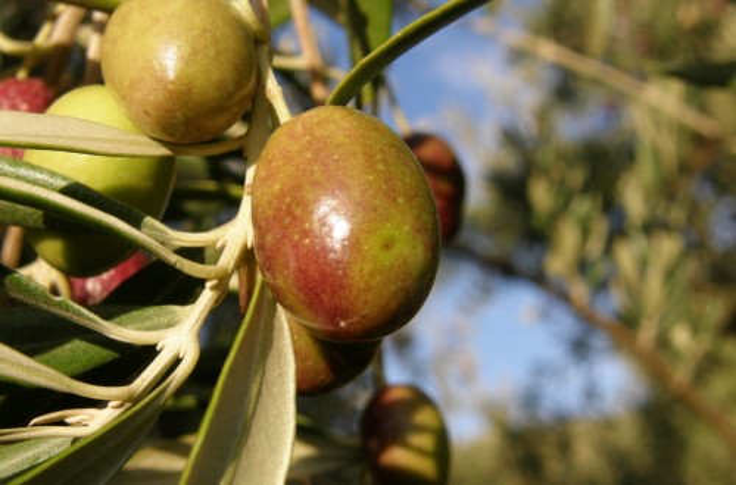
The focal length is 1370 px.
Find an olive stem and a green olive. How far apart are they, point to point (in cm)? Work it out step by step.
Olive stem: pixel (273, 85), depth ~ 13.8 cm
Green olive: pixel (103, 180), depth ~ 14.7 cm
Offset across the image ~ 2.1 cm
Depth offset = 14.7 - 13.8 = 0.9 cm
Straight-line distance = sqrt(offset across the image**2 + depth offset**2) = sqrt(2.1**2 + 0.9**2) = 2.3 cm
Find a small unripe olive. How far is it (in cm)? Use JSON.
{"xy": [343, 224], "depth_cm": 12.3}
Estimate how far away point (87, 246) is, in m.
0.145
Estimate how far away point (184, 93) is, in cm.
13.2
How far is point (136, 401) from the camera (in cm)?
12.9
